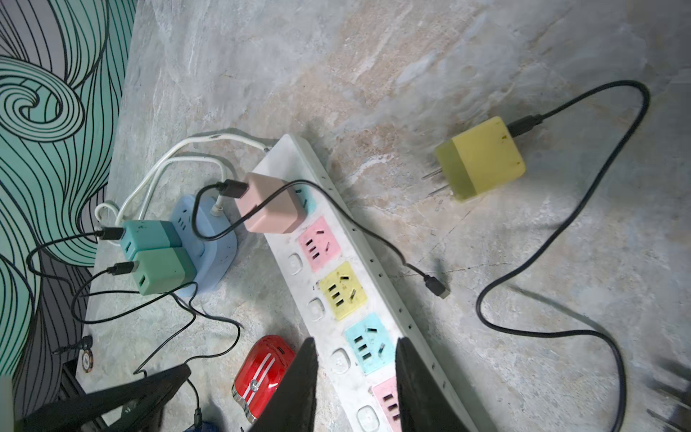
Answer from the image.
Prompt: If this photo were printed on clear film and viewed from the front, would the pink charger located at (269, 208) be on the right or left of the yellow charger located at (480, 158)?
Response: left

Prompt: If the image is given a quarter turn counterclockwise, would the yellow charger located at (480, 158) end up below or above the pink charger located at (269, 208)?
Response: above

